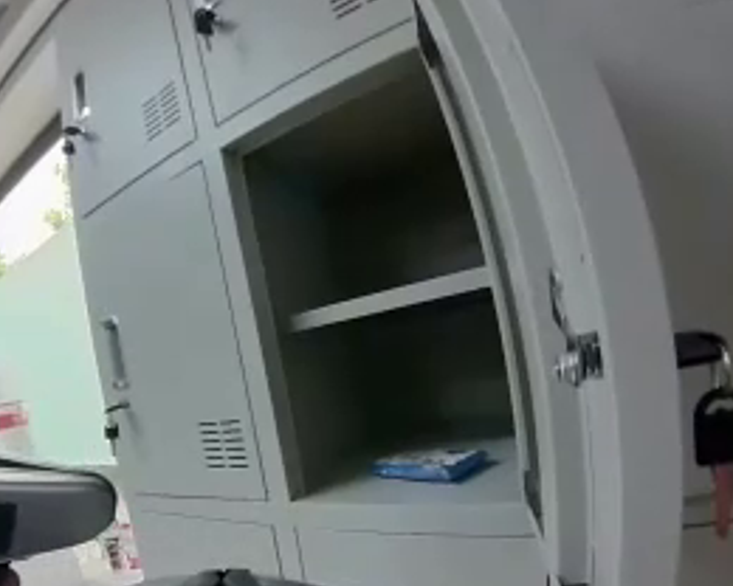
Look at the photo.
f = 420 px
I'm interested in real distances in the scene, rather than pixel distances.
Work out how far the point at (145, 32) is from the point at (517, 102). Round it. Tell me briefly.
About 0.57 m apart.
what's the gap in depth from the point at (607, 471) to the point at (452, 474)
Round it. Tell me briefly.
The point at (452, 474) is 0.27 m farther back.
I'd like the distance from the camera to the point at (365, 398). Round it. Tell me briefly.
It's roughly 0.75 m from the lens.
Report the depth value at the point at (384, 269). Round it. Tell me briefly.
Maybe 0.82 m.
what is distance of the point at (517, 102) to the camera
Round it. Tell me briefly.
About 0.22 m from the camera.
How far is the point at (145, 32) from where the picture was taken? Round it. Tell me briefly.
It's 0.53 m away.
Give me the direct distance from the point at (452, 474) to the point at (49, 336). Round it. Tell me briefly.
Somewhere around 2.15 m.
